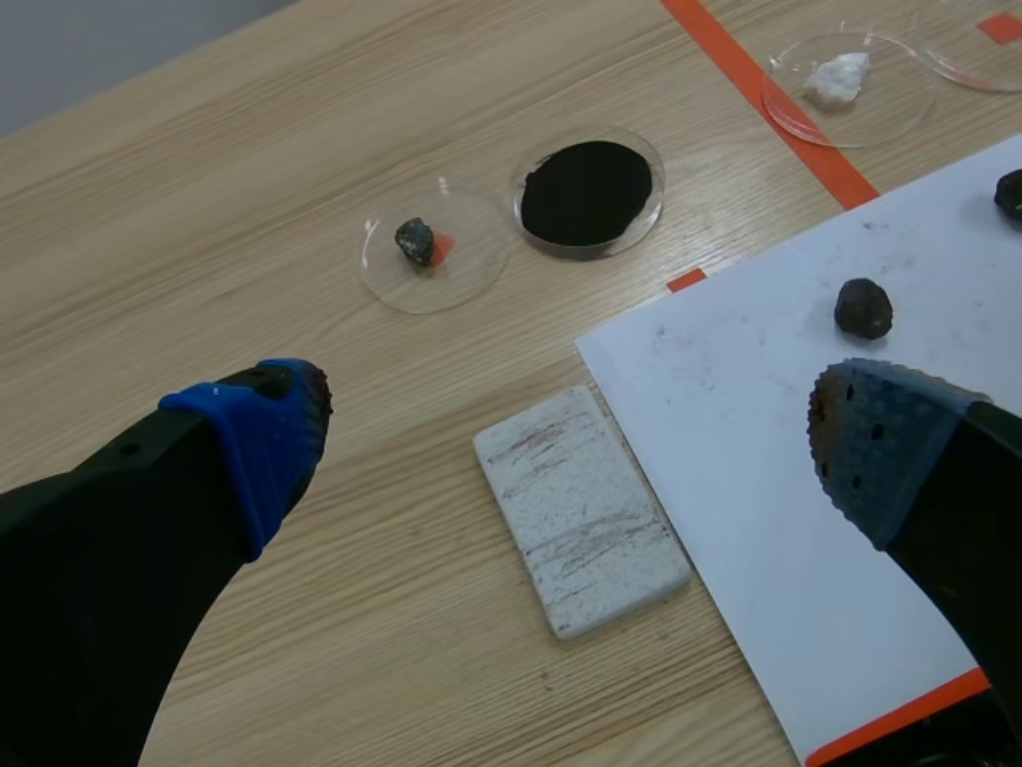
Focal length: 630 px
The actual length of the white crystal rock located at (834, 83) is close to 38 mm.
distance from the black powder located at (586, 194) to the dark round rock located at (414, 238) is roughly 101 mm
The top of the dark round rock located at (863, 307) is 19 mm above the work surface.
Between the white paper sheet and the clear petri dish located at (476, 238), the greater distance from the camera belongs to the clear petri dish.
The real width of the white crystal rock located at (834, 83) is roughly 26 mm.
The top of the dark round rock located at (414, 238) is 22 mm above the work surface.
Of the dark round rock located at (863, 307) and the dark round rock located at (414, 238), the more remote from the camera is the dark round rock located at (414, 238).
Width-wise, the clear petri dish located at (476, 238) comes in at 91 mm.
